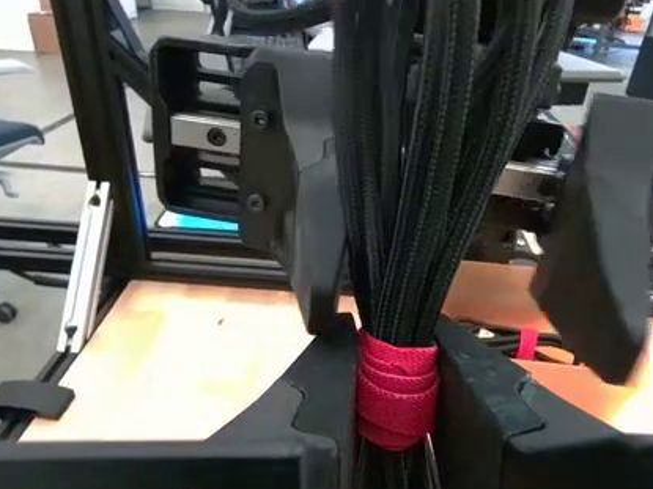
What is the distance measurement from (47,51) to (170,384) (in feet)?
17.873

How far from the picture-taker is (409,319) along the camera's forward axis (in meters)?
0.086

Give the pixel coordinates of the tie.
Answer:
(394,395)

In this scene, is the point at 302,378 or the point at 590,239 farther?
the point at 590,239

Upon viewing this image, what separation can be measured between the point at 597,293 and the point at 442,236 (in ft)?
0.132

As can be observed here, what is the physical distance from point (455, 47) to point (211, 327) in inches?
16.63

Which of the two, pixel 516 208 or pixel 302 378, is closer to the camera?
pixel 302 378

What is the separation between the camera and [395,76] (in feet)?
0.255

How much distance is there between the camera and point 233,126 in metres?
0.164

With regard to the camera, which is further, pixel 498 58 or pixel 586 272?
pixel 586 272

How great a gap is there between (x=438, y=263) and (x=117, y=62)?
409mm

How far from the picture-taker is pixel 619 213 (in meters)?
0.103

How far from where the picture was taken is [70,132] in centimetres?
322.2

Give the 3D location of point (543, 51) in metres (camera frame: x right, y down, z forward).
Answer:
(0.035, -0.031, 0.081)

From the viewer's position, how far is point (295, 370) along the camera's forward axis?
0.076 meters

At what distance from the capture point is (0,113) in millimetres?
3404

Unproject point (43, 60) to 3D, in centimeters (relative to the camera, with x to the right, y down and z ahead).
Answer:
(-257.2, -167.8, 470.6)

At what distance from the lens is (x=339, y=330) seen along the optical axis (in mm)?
93
